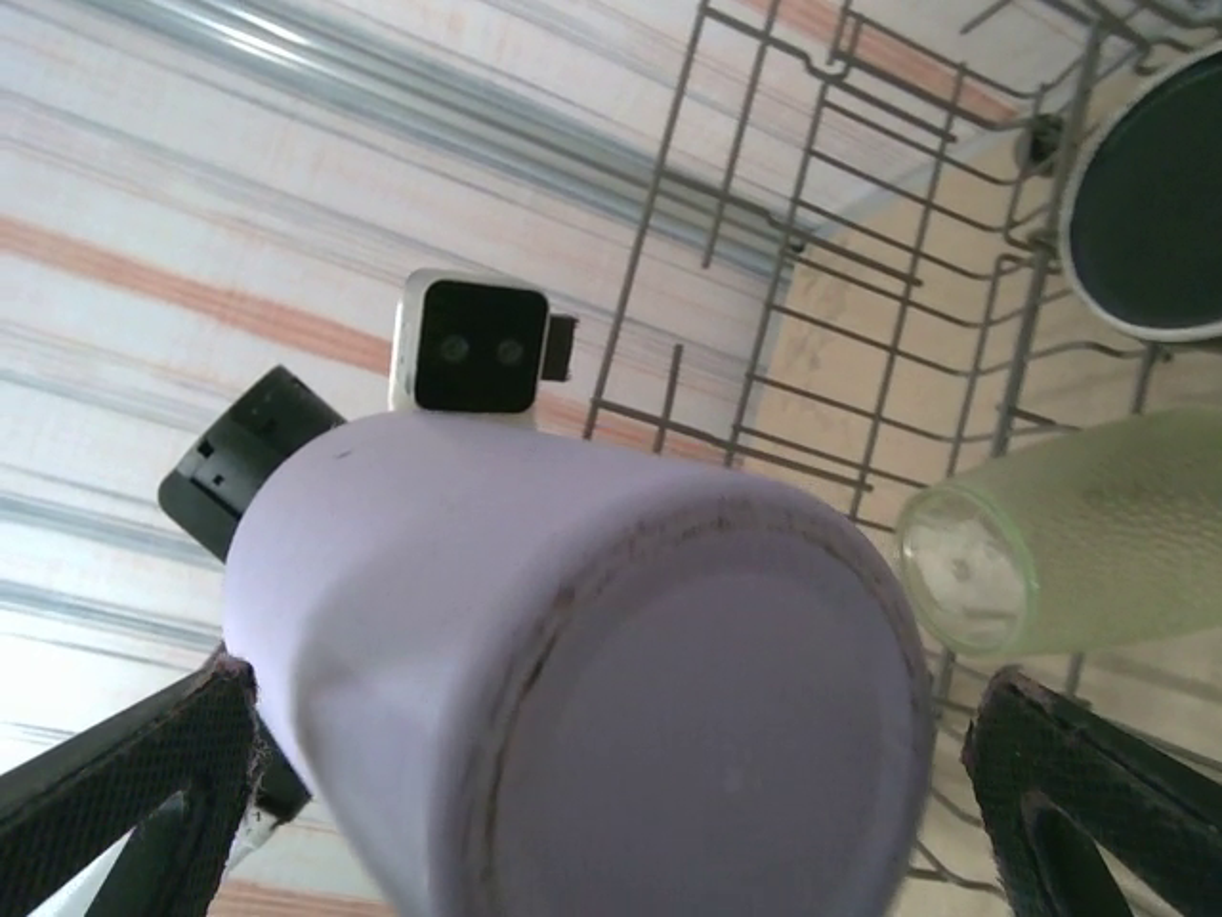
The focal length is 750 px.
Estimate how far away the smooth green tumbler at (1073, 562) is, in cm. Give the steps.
Physical size ~ 6.8 cm
Edges: (1052, 440), (1088, 649)
Size in pixels = sqrt((1088 - 1052)**2 + (649 - 440)**2) = 212 px
Depth = focal length * physical size / size in pixels = 750 * 6.8 / 212 = 24.1 cm
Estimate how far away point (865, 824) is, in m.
0.09
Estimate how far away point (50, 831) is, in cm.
6.2
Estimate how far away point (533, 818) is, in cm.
6.8
